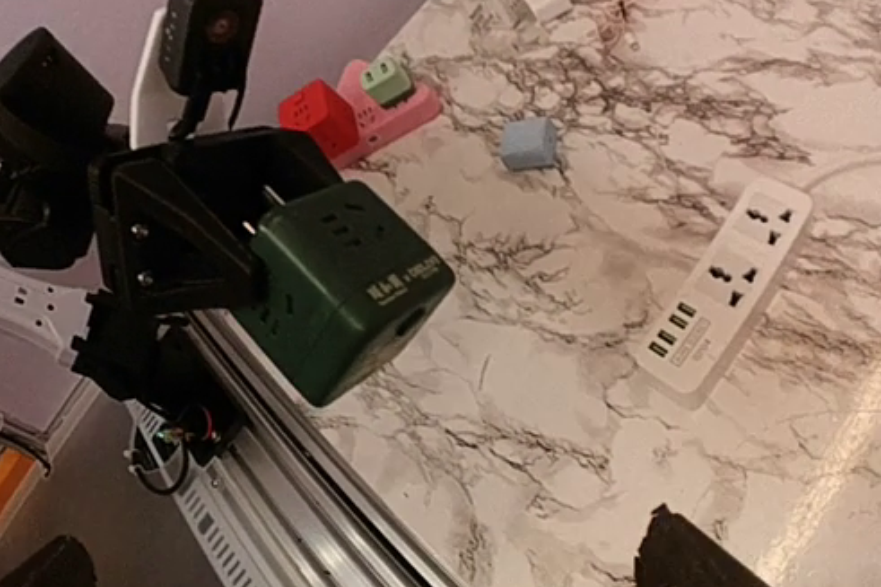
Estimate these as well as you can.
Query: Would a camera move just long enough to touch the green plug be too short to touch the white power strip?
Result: Yes
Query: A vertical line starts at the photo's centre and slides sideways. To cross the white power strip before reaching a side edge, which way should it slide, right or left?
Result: Right
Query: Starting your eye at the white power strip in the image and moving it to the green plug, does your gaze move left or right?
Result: Left
